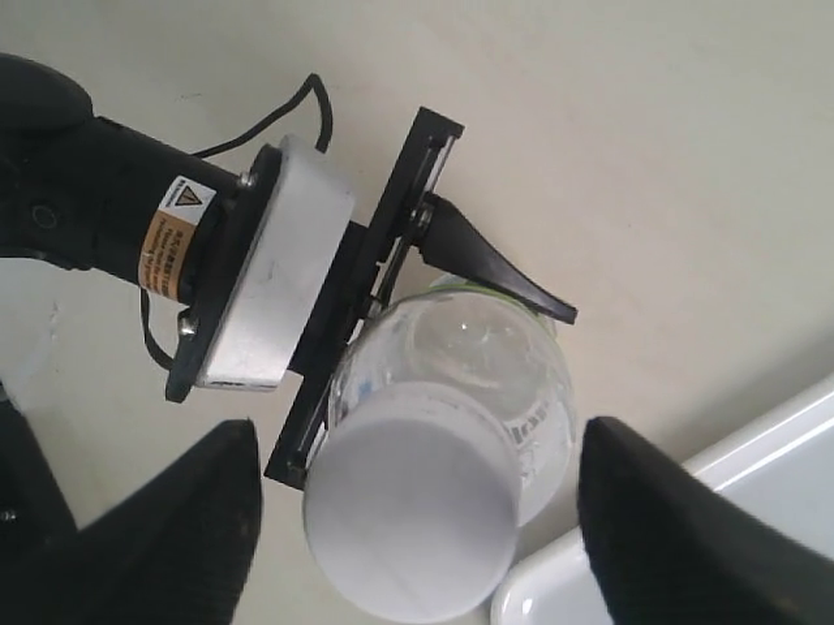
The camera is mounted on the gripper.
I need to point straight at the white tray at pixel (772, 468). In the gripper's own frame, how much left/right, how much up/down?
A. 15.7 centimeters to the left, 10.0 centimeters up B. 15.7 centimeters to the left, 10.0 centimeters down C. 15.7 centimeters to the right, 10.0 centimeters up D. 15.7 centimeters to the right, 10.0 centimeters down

D. 15.7 centimeters to the right, 10.0 centimeters down

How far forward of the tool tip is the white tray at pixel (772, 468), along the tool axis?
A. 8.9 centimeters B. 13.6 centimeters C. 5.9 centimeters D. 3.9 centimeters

B. 13.6 centimeters

